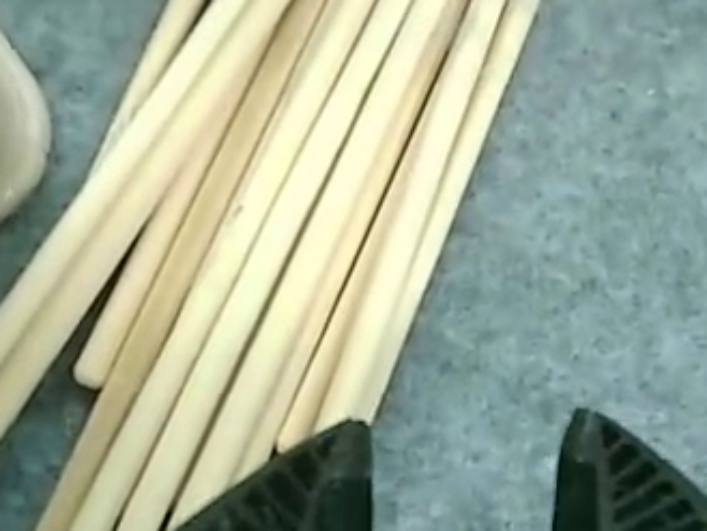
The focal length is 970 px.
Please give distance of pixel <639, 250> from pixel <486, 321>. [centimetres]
about 3.1 centimetres
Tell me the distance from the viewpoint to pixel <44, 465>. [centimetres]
about 16.7 centimetres
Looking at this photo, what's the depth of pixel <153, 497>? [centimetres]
about 16.1 centimetres
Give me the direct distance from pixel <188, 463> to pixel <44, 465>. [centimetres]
about 2.4 centimetres
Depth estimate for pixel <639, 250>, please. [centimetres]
about 17.2 centimetres
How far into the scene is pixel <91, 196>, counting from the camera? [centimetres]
about 17.2 centimetres
